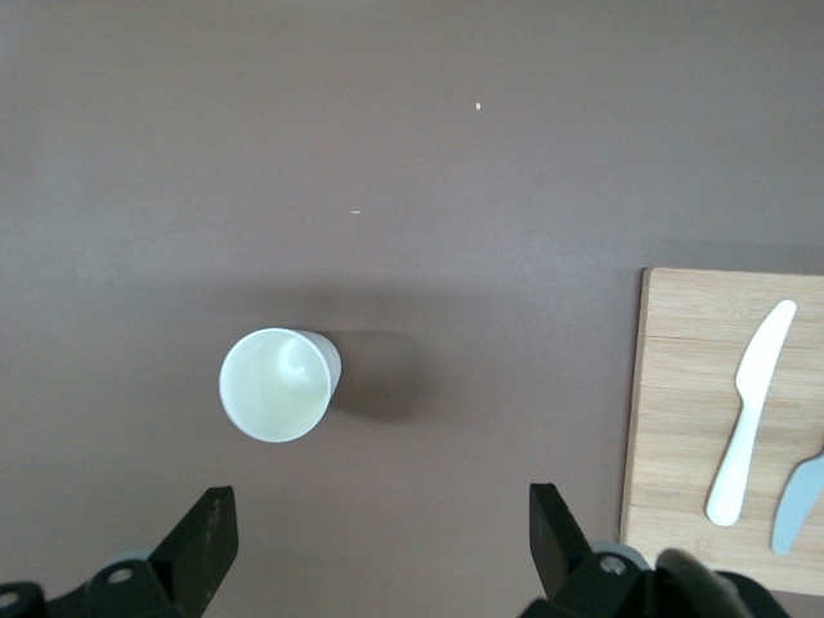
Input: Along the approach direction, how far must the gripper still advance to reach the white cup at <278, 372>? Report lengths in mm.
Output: 228 mm
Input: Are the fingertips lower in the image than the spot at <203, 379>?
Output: Yes
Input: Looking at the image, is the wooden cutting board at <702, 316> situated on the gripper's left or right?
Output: Right
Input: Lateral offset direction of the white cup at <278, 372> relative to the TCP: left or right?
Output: Left
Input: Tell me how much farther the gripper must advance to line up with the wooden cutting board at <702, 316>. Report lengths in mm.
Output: 206 mm
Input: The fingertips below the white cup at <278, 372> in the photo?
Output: Yes
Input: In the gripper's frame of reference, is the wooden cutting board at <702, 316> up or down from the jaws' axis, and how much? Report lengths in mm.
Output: 32 mm up
